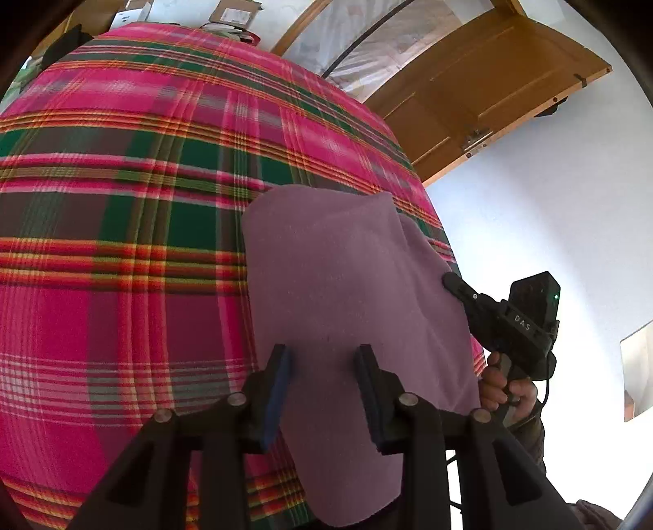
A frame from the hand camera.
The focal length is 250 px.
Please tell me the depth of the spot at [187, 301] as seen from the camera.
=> 13.5 centimeters.
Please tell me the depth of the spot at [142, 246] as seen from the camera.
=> 12.6 centimeters.
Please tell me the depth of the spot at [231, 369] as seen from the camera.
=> 13.6 centimeters.
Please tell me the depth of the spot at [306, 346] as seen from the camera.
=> 13.1 centimeters.
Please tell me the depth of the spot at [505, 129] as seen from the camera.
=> 71.4 centimeters.
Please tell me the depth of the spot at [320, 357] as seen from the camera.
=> 13.0 centimeters.
